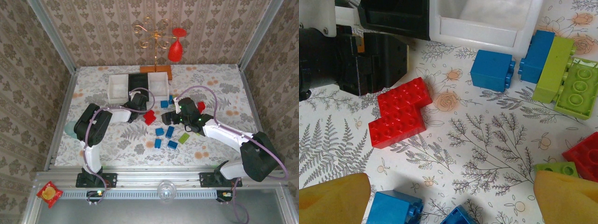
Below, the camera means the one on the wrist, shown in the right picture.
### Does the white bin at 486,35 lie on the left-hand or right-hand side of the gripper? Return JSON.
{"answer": "right"}

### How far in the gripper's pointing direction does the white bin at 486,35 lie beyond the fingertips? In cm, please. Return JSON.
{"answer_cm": 15.6}

